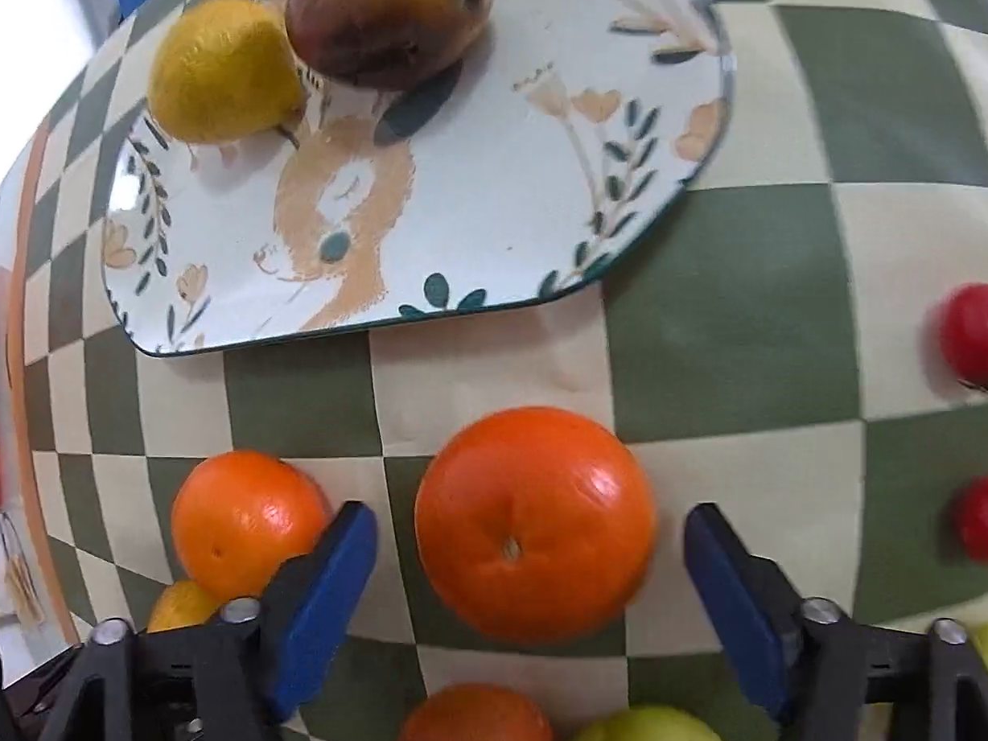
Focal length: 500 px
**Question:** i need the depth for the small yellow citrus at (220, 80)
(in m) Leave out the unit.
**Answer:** 0.124

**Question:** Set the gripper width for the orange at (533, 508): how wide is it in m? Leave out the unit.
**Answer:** 0.058

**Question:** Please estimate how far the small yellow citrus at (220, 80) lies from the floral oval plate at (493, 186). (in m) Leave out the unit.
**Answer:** 0.107

